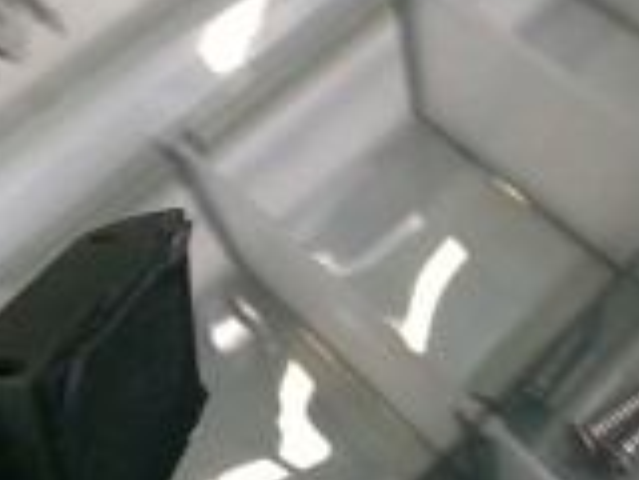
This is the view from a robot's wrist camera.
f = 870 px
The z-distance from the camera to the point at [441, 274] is 16.2 centimeters.
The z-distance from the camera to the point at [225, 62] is 19.9 centimeters.
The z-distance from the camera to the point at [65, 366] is 6.9 centimeters.
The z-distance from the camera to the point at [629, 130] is 12.4 centimeters.
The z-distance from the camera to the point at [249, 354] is 16.1 centimeters.
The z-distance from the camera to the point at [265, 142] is 18.5 centimeters.
